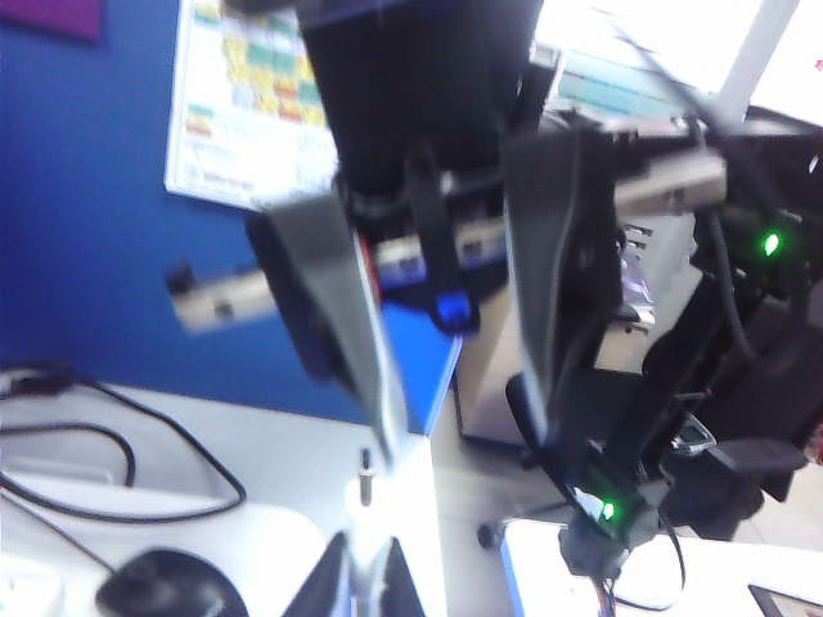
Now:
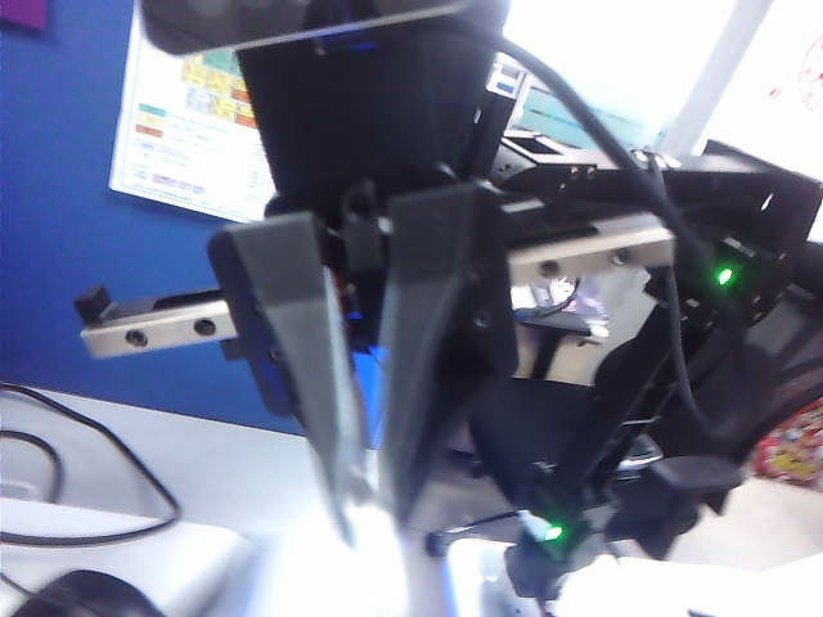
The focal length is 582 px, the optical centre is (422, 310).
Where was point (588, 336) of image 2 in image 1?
[636, 321]
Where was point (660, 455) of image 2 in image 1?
[714, 441]
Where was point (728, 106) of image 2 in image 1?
[770, 77]
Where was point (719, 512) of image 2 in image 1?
[781, 499]
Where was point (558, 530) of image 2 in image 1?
[613, 508]
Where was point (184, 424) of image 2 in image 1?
[243, 415]
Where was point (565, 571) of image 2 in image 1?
[622, 549]
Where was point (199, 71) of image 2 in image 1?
[243, 70]
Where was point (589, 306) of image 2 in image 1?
[636, 292]
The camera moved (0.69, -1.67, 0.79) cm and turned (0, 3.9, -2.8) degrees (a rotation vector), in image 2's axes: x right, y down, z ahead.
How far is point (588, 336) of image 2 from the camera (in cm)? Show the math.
Same point in image 1: (636, 321)
Lens distortion: small
Corrected for the turn = (636, 321) rotated by (0, -3.9, 2.8) degrees = (591, 330)
Shift in y = 330 − 336 = -6 px, too small to triangulate
Estimated depth ≈ 161.5 cm
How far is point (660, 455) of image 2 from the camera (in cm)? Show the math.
Same point in image 1: (714, 441)
Lens distortion: small
Corrected for the turn = (714, 441) rotated by (0, -3.9, 2.8) degrees = (660, 450)
Shift in y = 450 − 455 = -5 px, too small to triangulate
Estimated depth ≈ 143.0 cm
